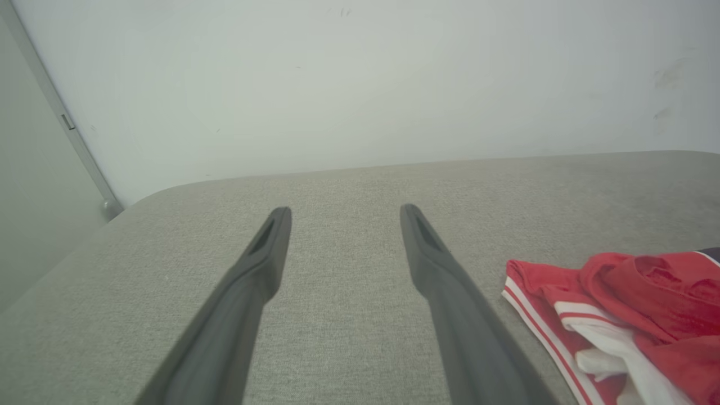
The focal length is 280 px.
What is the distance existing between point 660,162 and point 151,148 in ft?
3.422

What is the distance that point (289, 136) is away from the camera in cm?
65.4

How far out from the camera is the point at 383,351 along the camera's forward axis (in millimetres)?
199

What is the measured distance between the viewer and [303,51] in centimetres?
56.2

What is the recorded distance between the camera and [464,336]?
0.061 m

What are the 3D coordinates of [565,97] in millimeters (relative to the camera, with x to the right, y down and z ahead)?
(464, -219, 608)

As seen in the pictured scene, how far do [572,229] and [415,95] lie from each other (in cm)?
42.1

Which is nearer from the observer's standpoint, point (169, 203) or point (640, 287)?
point (640, 287)

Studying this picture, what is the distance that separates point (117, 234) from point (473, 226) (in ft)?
1.538

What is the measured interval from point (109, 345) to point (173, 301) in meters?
0.054

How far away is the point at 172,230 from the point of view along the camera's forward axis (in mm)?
355

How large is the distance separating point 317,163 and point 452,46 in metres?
0.395

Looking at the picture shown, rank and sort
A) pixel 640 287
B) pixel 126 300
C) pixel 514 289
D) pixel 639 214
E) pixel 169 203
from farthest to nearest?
pixel 169 203
pixel 639 214
pixel 126 300
pixel 514 289
pixel 640 287

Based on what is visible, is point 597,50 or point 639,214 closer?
point 639,214

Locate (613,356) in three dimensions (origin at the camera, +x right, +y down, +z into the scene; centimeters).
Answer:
(16.0, 10.4, 16.4)

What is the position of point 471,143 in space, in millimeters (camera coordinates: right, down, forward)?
(268, -121, 664)

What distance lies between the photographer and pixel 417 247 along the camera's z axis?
84 mm

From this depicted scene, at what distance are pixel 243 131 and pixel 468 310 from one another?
681mm

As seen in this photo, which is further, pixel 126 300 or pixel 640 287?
pixel 126 300

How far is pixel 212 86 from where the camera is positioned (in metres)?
0.596

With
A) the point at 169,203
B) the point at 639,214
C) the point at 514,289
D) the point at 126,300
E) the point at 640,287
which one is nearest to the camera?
the point at 640,287

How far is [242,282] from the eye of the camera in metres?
0.071

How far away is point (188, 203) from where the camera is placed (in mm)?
425
